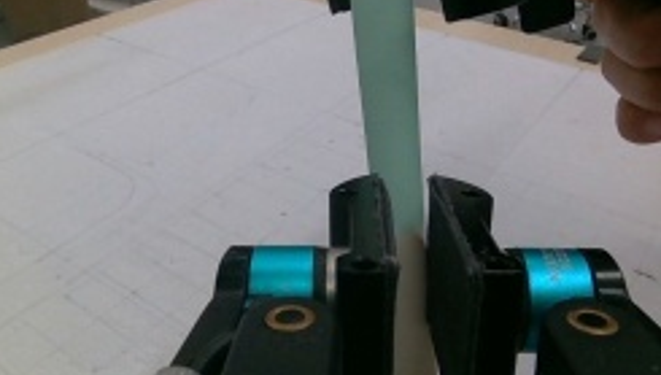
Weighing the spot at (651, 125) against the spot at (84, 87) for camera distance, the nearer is the spot at (651, 125).
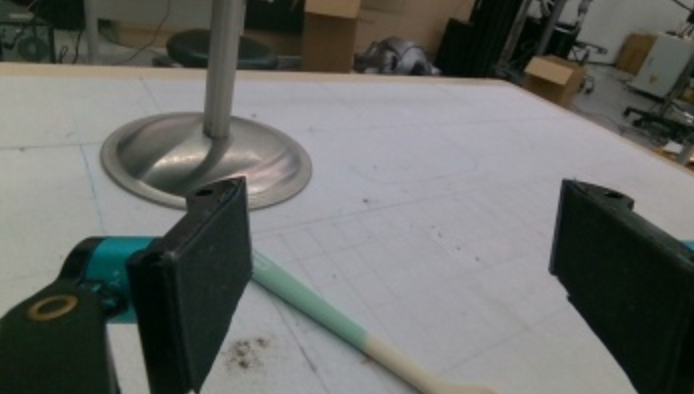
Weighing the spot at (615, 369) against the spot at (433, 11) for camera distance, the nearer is the spot at (615, 369).
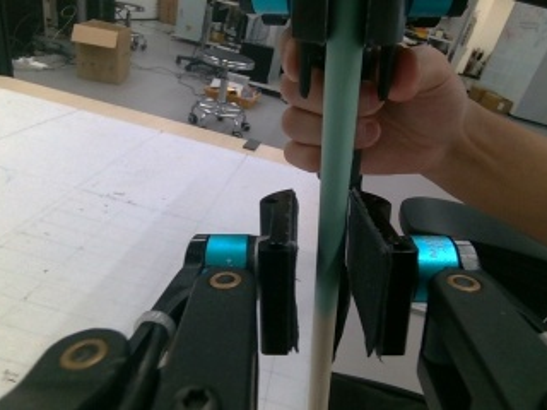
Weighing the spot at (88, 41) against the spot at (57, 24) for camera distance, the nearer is the spot at (88, 41).
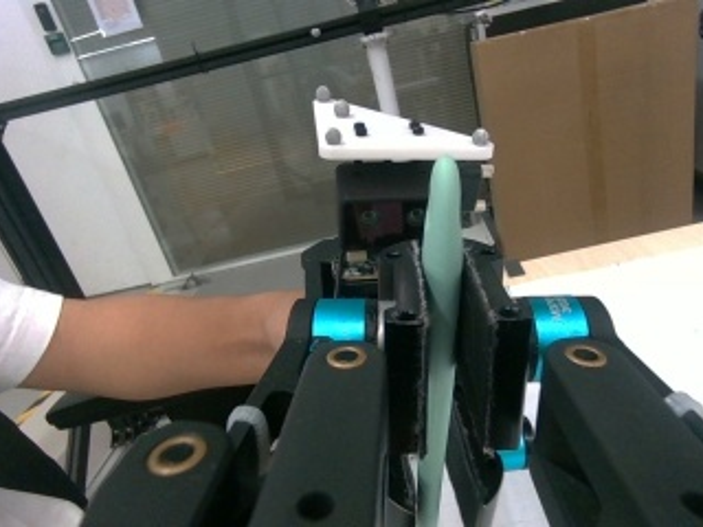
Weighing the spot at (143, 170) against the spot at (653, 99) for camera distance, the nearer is the spot at (653, 99).
